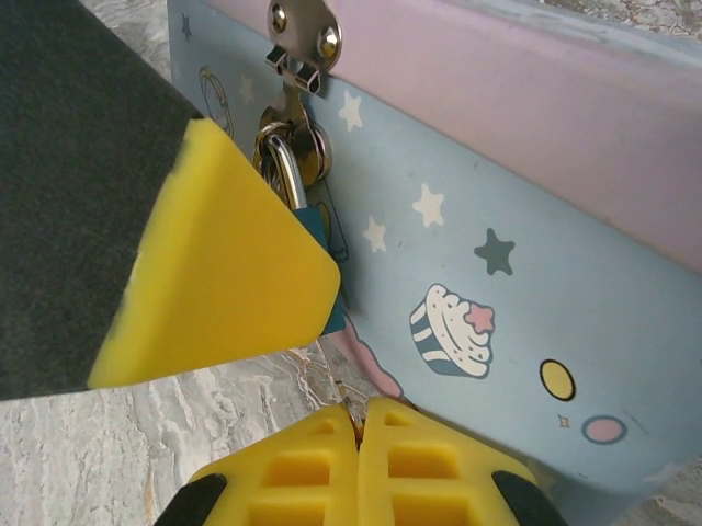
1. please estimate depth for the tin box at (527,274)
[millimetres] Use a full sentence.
The tin box at (527,274) appears at a camera distance of 64 mm.
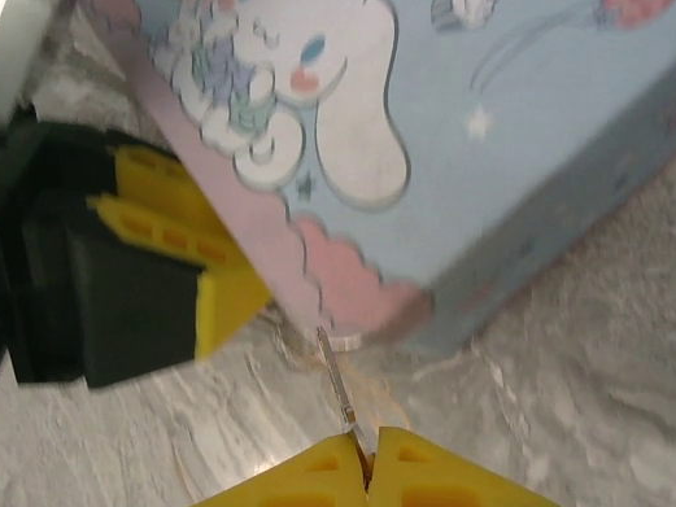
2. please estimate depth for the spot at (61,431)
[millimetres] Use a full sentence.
The spot at (61,431) appears at a camera distance of 263 mm.
